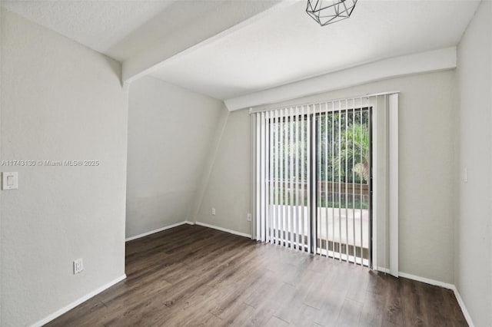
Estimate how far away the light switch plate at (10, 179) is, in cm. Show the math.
Edges: (9, 171), (9, 189)
True size ≈ 13.0 cm
Apparent size = 189 − 171 = 18 px
Focal length ≈ 220 px
Distance from the camera = focal length × true size ÷ apparent size = 220 × 13.0 ÷ 18 = 158.9 cm
